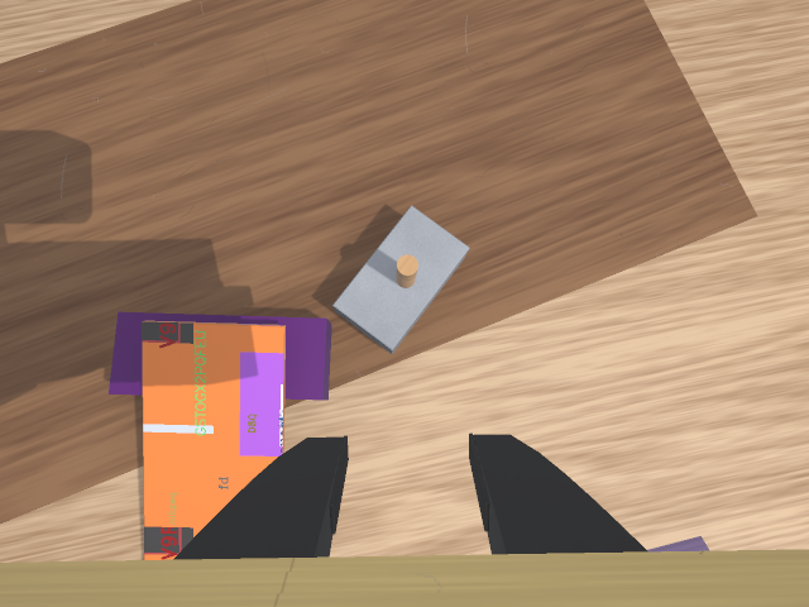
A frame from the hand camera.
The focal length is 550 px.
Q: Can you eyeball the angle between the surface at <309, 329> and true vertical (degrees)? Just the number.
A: 90
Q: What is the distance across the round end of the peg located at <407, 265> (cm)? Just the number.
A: 1
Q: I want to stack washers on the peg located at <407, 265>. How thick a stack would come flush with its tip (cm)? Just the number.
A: 3
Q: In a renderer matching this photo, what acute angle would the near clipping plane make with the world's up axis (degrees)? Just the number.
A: 80
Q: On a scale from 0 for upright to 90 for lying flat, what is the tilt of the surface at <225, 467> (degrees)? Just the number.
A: 75
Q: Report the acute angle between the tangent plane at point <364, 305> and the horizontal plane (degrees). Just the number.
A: 0
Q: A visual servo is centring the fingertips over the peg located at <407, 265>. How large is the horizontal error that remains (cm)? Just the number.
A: 6
